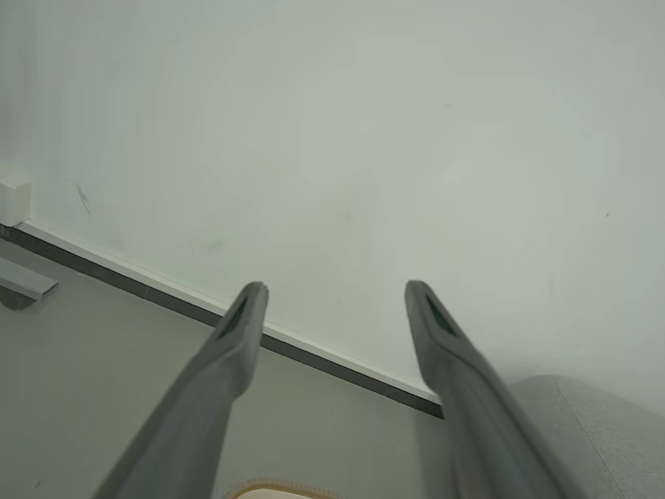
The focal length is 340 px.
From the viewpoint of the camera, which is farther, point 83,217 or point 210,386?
point 83,217

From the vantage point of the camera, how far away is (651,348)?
72.6cm

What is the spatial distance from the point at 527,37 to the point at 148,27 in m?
0.565

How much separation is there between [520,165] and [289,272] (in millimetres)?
462

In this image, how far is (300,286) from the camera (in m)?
0.706

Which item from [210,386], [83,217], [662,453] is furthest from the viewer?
[83,217]

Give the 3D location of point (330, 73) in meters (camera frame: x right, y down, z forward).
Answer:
(-0.002, -0.272, 0.530)

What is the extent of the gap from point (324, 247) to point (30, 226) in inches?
23.50

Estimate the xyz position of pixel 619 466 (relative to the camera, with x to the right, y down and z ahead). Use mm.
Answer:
(408, 307, 448)

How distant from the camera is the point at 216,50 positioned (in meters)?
0.523

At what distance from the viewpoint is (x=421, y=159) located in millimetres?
580

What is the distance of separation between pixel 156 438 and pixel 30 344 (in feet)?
2.268

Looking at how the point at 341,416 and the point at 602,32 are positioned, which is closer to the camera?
the point at 602,32

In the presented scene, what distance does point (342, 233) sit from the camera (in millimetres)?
647

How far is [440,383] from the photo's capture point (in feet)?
0.257

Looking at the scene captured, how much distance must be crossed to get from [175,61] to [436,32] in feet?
1.311

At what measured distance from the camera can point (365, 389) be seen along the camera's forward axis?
82.1 cm

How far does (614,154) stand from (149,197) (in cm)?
82.0

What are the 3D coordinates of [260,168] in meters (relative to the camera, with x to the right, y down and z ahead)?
(-0.125, -0.143, 0.600)

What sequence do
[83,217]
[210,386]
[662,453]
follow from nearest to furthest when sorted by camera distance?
[210,386]
[662,453]
[83,217]

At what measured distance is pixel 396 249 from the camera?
656 mm

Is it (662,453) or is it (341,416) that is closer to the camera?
(662,453)

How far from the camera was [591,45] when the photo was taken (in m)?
0.491
